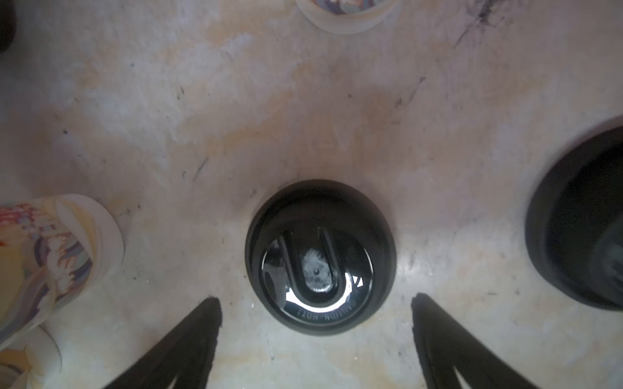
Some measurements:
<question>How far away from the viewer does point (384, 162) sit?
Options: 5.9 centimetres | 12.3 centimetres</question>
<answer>12.3 centimetres</answer>
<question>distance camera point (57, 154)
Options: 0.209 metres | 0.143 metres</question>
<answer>0.143 metres</answer>
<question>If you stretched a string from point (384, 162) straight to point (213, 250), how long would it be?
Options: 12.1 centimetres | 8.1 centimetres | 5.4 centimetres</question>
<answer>12.1 centimetres</answer>
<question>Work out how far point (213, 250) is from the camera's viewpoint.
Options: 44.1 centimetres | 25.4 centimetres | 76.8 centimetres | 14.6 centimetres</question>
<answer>14.6 centimetres</answer>
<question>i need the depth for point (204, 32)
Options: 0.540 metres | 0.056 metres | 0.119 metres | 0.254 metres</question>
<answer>0.119 metres</answer>
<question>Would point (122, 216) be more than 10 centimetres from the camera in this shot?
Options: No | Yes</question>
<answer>Yes</answer>
